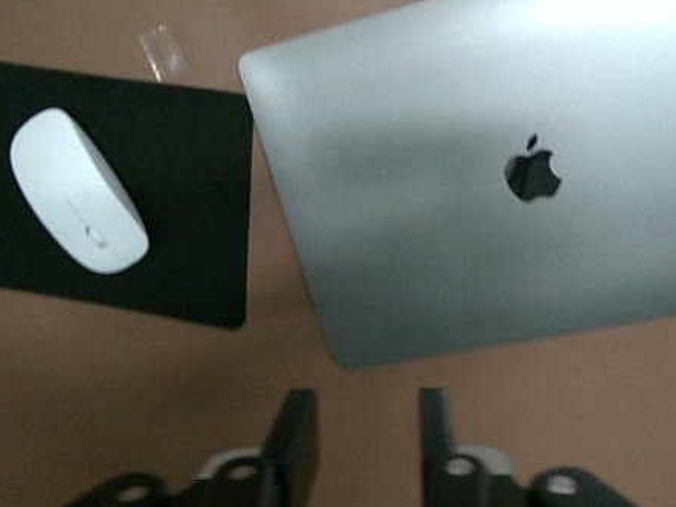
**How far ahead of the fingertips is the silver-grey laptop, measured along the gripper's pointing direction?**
18 cm

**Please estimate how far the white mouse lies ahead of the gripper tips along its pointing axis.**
21 cm

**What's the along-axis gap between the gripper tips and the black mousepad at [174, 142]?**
22 cm

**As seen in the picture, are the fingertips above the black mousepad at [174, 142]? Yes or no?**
no

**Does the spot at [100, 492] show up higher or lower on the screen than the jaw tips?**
lower

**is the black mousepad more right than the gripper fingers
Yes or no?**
no

